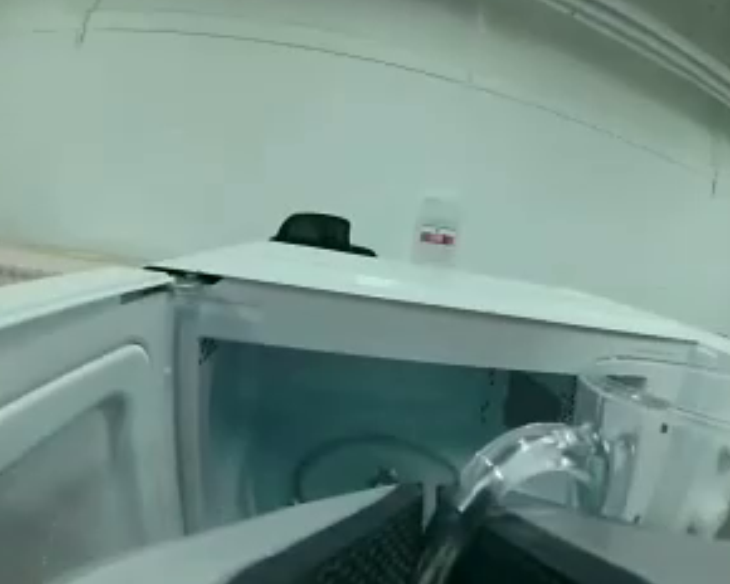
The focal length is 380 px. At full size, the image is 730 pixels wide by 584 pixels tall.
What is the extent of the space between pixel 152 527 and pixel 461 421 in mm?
379

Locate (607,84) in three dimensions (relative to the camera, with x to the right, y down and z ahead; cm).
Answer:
(173.0, -156.1, 224.5)

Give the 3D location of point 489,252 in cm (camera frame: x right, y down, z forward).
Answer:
(81.0, -26.1, 239.0)

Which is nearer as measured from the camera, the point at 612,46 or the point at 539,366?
the point at 539,366

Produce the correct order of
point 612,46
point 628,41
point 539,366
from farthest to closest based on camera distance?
point 612,46 > point 628,41 > point 539,366

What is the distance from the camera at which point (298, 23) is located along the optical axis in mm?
2132

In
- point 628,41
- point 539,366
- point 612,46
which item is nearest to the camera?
point 539,366

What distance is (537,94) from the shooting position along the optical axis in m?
2.244

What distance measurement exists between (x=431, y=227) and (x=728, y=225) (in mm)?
2813

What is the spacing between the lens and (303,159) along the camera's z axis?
7.417 feet

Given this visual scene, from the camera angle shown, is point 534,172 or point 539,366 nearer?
point 539,366

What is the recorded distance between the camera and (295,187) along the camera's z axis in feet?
7.486

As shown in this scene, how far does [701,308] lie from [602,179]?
61.30 inches

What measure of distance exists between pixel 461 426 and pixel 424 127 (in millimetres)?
2181

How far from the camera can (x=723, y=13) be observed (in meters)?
1.678

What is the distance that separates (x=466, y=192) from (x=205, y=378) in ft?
7.681

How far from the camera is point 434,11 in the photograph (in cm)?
214.3

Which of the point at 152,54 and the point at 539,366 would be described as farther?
the point at 152,54

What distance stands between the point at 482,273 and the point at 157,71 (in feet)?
8.082

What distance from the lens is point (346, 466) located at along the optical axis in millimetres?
382

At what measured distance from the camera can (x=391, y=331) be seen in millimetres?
197

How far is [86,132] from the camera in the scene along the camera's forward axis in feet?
7.048

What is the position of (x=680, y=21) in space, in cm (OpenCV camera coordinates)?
(226.3, -208.0, 189.4)
